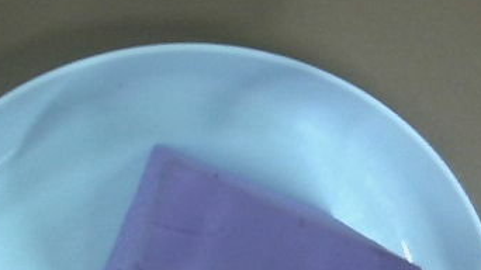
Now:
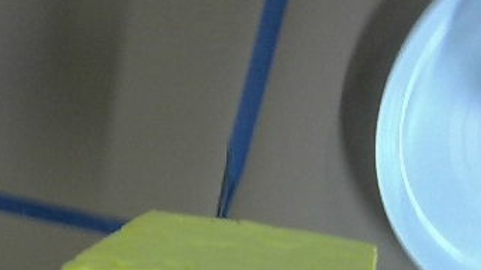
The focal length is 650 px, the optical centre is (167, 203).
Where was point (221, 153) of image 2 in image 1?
out of view
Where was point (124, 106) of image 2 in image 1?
out of view
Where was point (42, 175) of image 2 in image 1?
out of view
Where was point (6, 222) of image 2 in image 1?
out of view
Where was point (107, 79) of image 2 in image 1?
out of view
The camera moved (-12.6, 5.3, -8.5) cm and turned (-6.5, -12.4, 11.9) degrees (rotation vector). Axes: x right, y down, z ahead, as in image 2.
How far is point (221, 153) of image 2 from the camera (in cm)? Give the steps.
Same point in image 1: out of view, so can't triangulate
Estimated depth ≈ 31.1 cm
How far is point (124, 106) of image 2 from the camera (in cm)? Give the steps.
Same point in image 1: out of view, so can't triangulate
Estimated depth ≈ 31.0 cm
